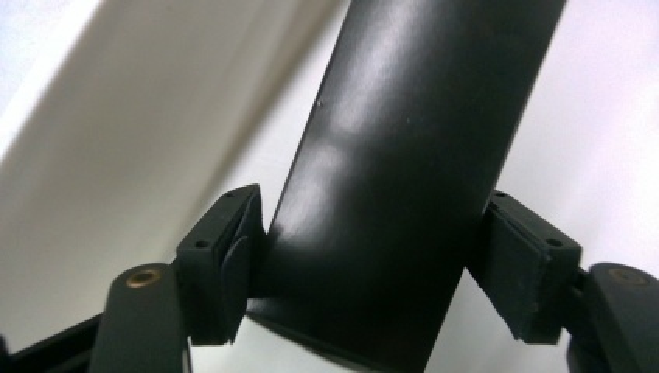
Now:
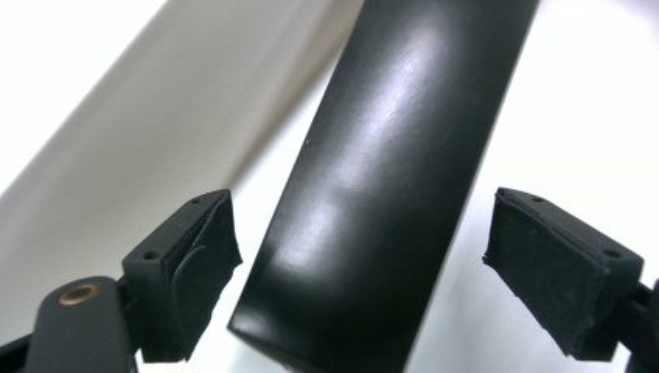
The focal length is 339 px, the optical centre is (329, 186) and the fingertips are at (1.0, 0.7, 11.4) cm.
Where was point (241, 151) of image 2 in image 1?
[238, 125]
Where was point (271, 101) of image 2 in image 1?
[268, 65]
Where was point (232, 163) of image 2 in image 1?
[229, 138]
